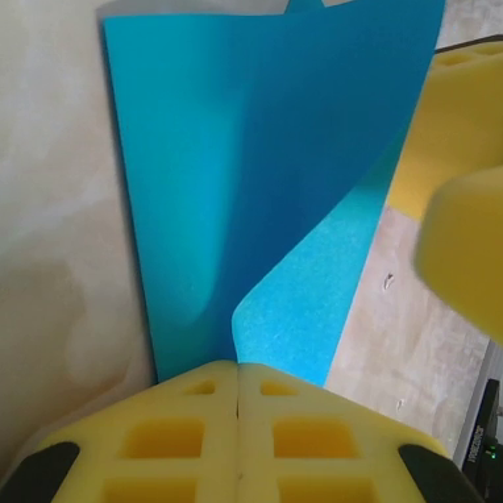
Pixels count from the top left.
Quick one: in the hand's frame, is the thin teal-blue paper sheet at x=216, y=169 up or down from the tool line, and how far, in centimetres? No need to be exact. 4 cm up
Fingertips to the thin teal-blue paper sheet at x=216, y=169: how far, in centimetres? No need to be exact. 4 cm
